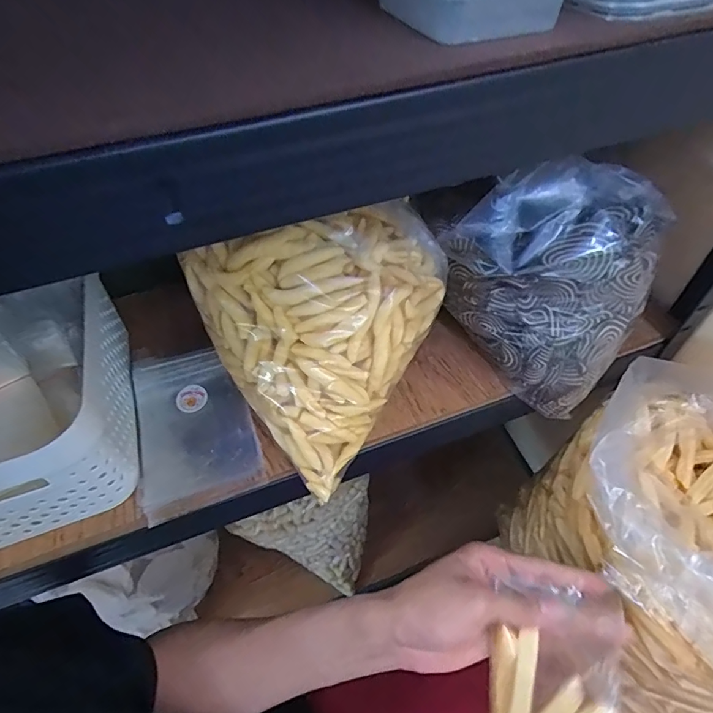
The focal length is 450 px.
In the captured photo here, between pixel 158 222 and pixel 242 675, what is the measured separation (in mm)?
347

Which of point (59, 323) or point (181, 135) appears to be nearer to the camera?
point (181, 135)

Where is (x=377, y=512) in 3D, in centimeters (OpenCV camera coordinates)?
(4.0, 29.6, 85.2)

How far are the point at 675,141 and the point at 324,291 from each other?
0.338 meters

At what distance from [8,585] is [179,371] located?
218mm

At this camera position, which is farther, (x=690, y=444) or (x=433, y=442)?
(x=433, y=442)

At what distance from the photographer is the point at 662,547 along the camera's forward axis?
0.992 ft

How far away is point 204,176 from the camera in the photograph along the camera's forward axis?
6.92 inches

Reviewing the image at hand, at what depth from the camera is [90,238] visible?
180 mm

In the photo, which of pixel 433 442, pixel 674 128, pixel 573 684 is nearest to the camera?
pixel 573 684

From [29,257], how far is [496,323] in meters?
0.346

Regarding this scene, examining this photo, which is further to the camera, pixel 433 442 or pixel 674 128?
pixel 433 442

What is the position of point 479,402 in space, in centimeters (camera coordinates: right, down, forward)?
(12.0, 4.4, 43.5)

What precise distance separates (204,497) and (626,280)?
0.393 m

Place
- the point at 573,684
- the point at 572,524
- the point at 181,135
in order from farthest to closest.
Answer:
the point at 572,524 > the point at 573,684 > the point at 181,135

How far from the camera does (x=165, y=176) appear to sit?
17.4 cm

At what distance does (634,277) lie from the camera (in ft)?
1.204

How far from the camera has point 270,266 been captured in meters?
0.335

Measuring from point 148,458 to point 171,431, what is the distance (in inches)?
1.30

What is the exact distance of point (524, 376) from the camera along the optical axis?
418 mm

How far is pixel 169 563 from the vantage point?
2.008 ft

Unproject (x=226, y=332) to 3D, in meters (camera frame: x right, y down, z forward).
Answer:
(-0.105, -0.019, 0.365)

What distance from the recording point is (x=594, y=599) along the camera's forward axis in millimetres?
315
